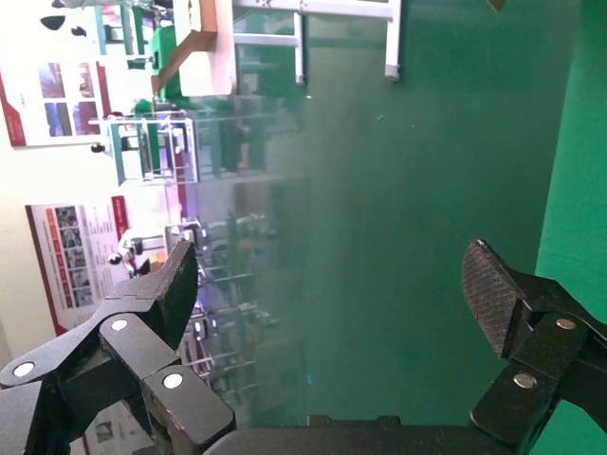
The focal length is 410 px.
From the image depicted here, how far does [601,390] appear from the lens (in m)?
0.097

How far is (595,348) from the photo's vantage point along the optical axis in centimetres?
10.4

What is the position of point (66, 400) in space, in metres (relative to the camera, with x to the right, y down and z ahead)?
(-0.055, 0.041, 0.095)

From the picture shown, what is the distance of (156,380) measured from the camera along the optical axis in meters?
0.087

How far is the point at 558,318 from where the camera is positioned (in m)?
0.106

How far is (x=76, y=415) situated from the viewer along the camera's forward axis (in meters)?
0.099

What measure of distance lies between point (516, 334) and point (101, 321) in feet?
0.388

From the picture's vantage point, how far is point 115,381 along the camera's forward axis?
103 millimetres

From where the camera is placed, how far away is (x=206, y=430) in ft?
0.244

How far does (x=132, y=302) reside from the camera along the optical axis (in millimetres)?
117

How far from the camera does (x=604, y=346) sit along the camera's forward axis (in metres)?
0.101

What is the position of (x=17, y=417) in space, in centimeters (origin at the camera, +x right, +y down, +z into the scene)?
(-5.4, 3.6, 7.7)

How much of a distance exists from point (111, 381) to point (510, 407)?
91 millimetres

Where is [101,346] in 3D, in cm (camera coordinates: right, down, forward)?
(-5.2, 3.1, 10.6)
